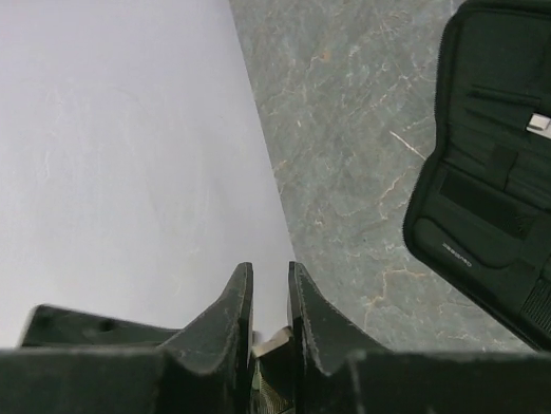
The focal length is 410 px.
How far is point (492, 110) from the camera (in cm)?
28.8
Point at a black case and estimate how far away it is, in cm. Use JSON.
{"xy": [512, 213], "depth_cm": 29.2}
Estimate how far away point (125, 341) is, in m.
0.208
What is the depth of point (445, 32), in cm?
29.6
